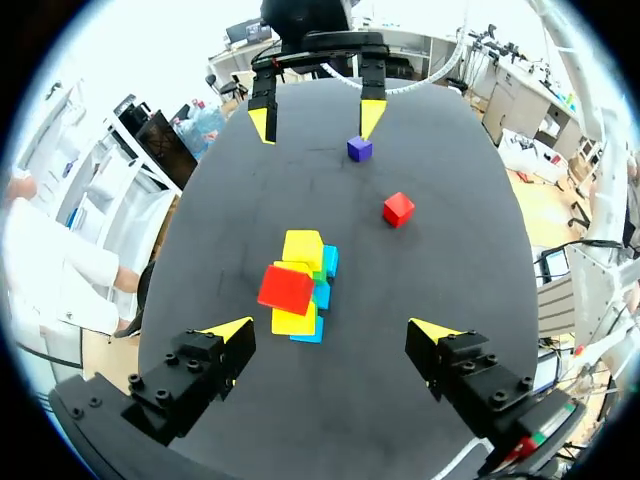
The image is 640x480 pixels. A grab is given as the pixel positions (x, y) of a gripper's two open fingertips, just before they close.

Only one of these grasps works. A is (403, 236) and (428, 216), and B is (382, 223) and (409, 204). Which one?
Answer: B

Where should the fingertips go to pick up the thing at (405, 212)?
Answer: [[376, 220], [417, 211]]

